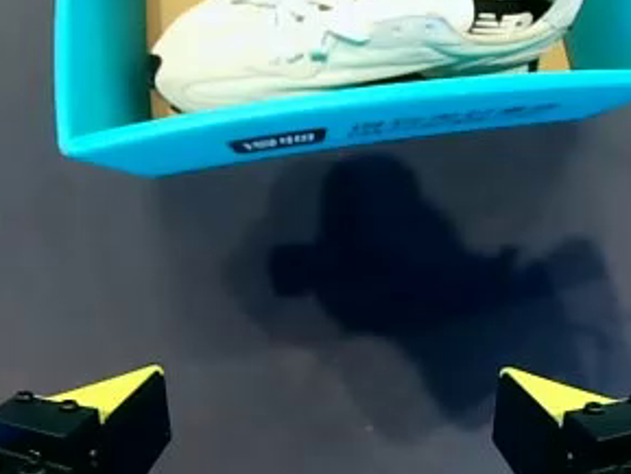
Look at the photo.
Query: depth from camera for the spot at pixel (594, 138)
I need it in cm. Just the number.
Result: 34.5
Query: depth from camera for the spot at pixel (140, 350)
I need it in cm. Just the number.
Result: 34.6
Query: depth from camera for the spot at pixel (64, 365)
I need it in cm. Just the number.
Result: 34.5
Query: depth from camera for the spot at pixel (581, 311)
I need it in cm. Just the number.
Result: 35.3
